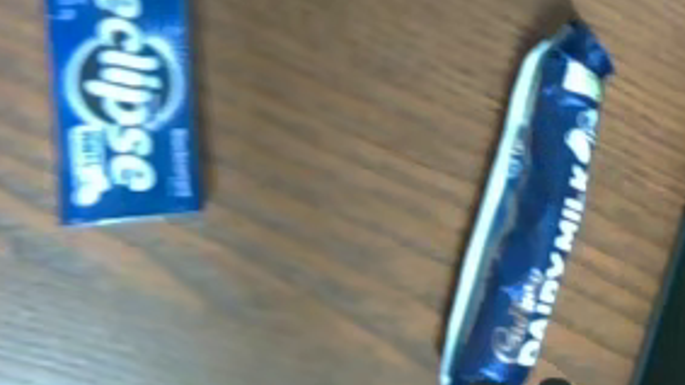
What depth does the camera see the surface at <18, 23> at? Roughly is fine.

27 cm

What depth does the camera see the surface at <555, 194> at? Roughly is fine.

27 cm

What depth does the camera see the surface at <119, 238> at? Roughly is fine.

27 cm

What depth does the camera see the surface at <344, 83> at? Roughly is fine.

28 cm

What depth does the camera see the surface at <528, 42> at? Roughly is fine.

30 cm

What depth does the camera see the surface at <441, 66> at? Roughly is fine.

29 cm

